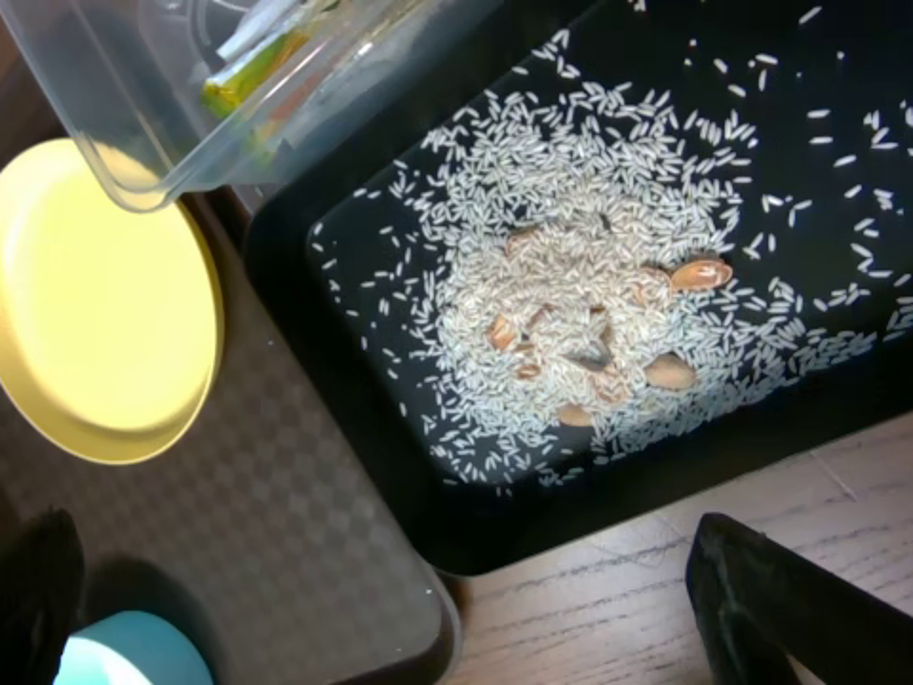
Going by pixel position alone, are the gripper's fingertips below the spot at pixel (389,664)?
No.
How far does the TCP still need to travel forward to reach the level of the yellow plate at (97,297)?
10.6 inches.
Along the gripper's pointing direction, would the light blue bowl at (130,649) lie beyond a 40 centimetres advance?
No.
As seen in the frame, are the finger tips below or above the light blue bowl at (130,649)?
Above.
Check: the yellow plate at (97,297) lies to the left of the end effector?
Yes.
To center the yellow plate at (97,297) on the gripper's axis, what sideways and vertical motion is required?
Left: 6.6 inches; down: 2.3 inches.
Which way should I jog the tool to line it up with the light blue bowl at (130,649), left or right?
Left.
